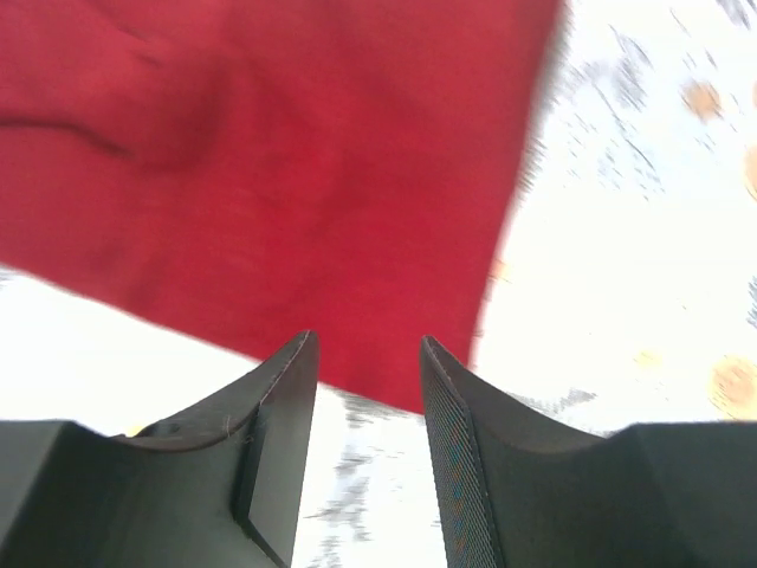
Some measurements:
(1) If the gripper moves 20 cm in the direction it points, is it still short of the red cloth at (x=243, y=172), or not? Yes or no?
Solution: No
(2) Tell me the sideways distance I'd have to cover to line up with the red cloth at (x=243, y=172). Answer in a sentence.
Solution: Compared with the fingertips, the red cloth at (x=243, y=172) sits off to the side by 6.7 cm to the left.
